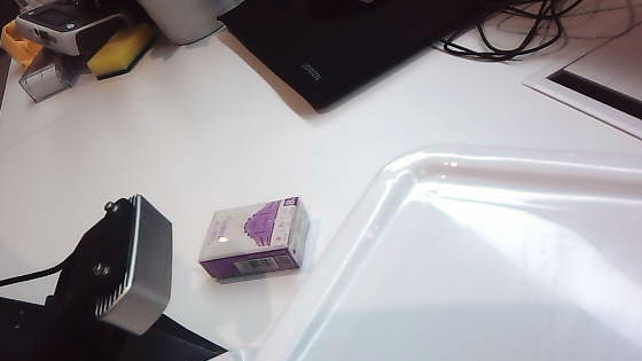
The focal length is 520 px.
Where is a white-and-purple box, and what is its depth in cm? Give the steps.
Position in the image: (250, 240)
Edge pixels: (203, 246), (307, 230)
Size in the image = √((307 − 203)² + (246 − 230)²) = 105 px
Physical size ≈ 8.1 cm
Distance from the camera = focal length × physical size ÷ size in the image = 520 × 8.1 ÷ 105 = 40.1 cm
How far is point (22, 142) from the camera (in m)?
0.80
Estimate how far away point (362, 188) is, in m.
0.42
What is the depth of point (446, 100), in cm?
45.1
